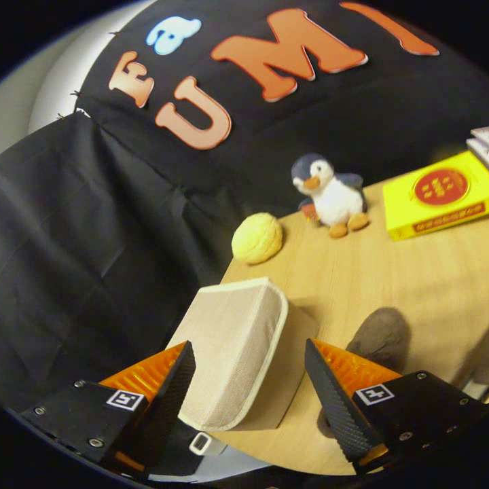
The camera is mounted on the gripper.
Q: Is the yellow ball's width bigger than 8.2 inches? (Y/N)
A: N
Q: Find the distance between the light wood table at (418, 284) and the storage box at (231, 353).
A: Best guess: 12.9 inches.
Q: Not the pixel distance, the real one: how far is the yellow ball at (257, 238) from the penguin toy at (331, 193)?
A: About 9.7 inches apart.
